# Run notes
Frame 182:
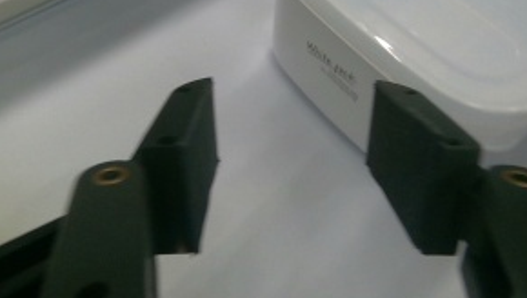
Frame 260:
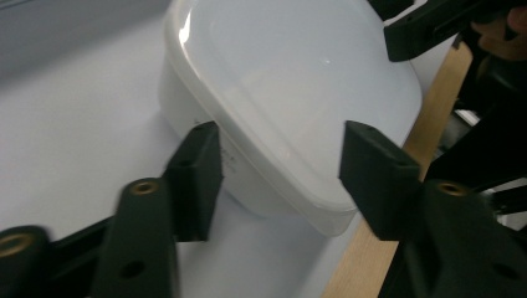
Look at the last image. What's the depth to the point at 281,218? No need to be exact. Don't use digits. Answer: one hundred sixty-one millimetres
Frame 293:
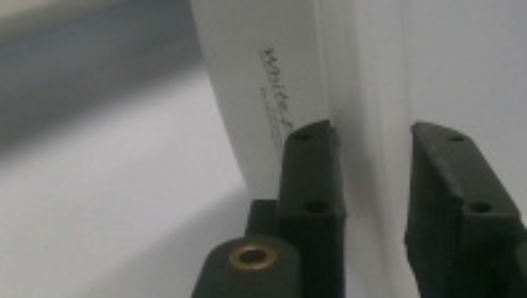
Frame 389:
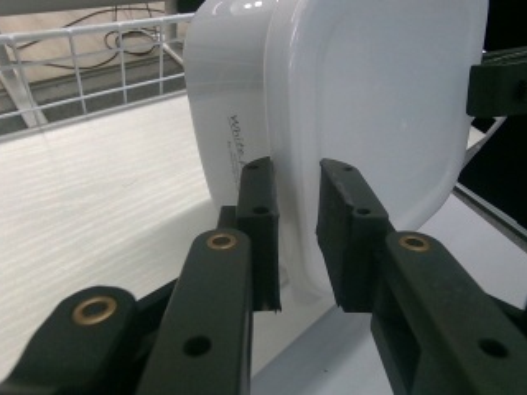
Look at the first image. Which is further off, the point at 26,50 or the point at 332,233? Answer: the point at 26,50
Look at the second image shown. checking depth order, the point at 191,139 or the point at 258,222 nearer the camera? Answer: the point at 191,139
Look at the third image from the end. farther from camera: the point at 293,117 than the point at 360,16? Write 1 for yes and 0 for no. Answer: 0
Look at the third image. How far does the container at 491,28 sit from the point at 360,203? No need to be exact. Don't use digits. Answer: fifty-seven millimetres
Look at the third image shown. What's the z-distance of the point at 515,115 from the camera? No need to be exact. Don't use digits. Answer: one hundred fifty-four millimetres
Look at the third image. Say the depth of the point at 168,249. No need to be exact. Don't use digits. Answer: one hundred ninety-five millimetres
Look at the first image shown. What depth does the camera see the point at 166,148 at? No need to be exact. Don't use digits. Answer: seventy-eight millimetres
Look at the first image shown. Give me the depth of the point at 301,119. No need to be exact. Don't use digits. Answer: one hundred seventy-nine millimetres
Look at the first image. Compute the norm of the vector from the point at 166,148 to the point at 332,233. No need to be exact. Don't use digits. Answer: ninety-six millimetres
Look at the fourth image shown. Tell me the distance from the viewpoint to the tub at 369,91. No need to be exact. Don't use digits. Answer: one hundred forty-one millimetres
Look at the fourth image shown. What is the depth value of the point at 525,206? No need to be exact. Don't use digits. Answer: one thousand one hundred millimetres
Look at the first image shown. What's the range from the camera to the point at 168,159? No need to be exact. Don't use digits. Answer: seventy-eight millimetres
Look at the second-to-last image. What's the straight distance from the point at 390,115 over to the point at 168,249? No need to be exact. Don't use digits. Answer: one hundred eleven millimetres
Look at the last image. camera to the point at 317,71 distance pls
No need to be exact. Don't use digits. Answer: one hundred eight millimetres
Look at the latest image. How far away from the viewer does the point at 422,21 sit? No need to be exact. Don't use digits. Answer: one hundred forty-one millimetres
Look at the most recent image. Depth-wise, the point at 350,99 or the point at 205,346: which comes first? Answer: the point at 205,346
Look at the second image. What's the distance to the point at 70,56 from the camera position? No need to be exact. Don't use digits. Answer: one hundred fifty-three millimetres
